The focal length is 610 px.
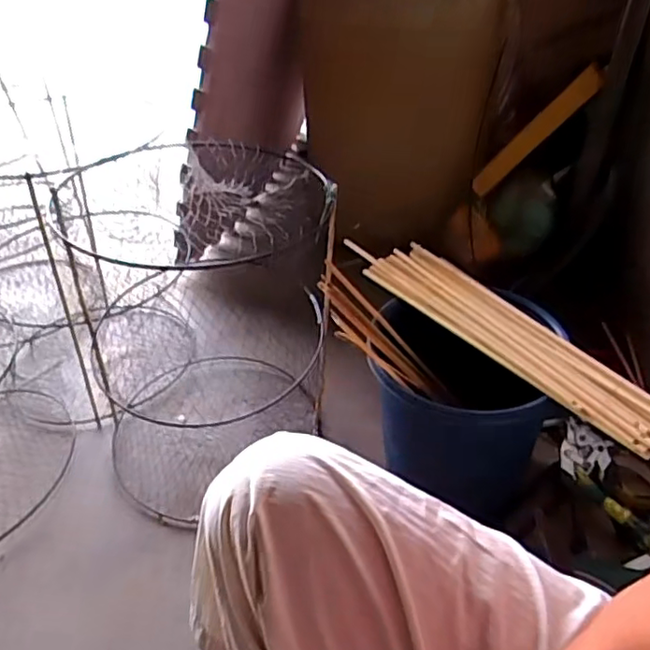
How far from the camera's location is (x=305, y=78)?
1.498m

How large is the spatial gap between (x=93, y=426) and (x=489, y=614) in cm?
79.5

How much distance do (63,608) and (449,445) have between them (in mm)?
540

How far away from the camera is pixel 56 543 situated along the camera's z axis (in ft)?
2.802

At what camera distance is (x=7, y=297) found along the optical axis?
127.9 cm

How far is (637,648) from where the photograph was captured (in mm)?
313

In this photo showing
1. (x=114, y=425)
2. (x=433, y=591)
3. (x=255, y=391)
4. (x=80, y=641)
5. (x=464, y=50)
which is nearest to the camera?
(x=433, y=591)

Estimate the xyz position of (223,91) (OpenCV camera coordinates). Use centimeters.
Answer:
(-24.1, -55.7, 144.4)

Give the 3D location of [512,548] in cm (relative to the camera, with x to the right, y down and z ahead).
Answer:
(13.1, 15.7, 42.7)

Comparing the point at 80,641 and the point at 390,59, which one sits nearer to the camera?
the point at 80,641

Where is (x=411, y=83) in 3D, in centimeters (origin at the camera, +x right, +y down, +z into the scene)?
(19.4, -54.5, 136.4)

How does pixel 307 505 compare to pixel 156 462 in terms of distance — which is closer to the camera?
pixel 307 505

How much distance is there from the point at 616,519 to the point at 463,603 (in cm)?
52.3

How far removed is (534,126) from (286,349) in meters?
0.612

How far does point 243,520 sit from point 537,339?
0.479 metres

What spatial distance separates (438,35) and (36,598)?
116.9cm

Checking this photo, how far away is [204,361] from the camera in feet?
3.613

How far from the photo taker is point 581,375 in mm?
680

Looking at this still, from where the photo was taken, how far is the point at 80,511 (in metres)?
0.886

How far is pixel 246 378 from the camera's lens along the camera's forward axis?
3.639 feet

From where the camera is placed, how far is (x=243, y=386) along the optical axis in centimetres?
110.7

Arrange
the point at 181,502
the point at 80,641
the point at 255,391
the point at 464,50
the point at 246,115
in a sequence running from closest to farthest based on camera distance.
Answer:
1. the point at 80,641
2. the point at 181,502
3. the point at 255,391
4. the point at 464,50
5. the point at 246,115

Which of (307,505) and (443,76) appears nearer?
(307,505)
